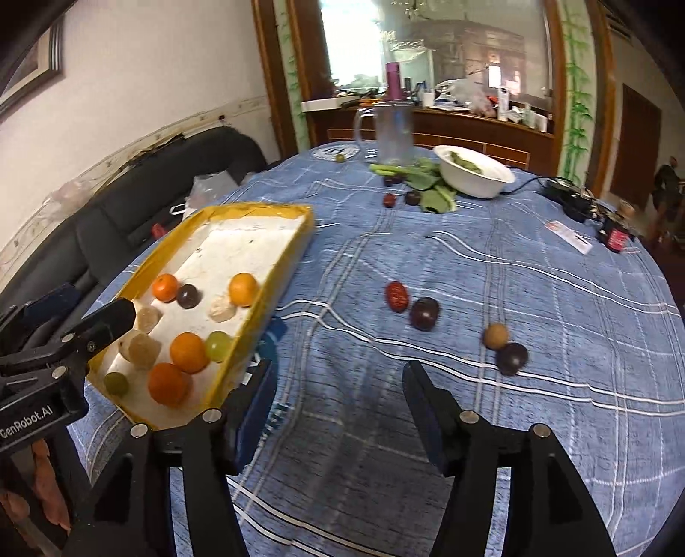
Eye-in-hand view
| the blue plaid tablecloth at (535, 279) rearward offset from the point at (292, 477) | 3.9 inches |
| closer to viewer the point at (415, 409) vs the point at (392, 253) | The point at (415, 409) |
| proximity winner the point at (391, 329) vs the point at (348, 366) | The point at (348, 366) |
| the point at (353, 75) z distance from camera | 42.3 inches |
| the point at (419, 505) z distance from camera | 4.5 inches |
